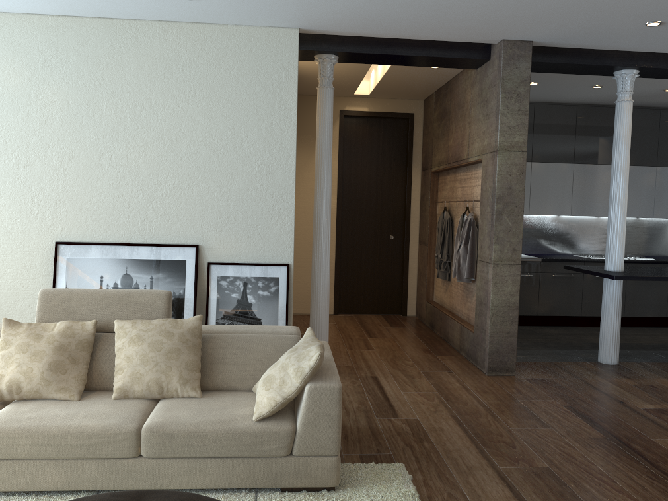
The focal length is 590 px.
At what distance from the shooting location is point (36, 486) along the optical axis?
9.47 feet

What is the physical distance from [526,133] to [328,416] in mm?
3393

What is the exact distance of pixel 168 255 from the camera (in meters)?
4.99

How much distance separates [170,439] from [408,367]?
9.99 ft

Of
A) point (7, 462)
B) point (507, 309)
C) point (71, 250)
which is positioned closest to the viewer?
point (7, 462)

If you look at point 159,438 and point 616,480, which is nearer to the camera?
point 159,438

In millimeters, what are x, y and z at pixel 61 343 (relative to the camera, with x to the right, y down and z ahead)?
(-1540, 525, 3320)

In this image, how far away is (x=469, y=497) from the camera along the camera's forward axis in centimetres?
305

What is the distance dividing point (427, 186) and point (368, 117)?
1306 millimetres

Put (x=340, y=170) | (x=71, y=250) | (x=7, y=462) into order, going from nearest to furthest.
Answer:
(x=7, y=462), (x=71, y=250), (x=340, y=170)

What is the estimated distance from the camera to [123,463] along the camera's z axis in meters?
2.91

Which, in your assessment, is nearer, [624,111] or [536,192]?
[624,111]

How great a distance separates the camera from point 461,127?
6277 millimetres

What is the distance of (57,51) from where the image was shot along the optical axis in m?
4.83

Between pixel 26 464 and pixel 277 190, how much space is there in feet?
9.44

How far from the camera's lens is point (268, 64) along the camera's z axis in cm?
498

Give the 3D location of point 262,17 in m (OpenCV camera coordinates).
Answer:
(-0.57, -1.88, 4.72)

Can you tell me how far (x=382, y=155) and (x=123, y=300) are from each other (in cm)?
522

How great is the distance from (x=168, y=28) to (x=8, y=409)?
10.7ft

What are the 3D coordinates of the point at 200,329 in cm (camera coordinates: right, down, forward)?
(-80, 47, 349)

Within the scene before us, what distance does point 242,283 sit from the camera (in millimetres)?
5052

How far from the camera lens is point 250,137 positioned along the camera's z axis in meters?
5.01

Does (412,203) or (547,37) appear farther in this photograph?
(412,203)
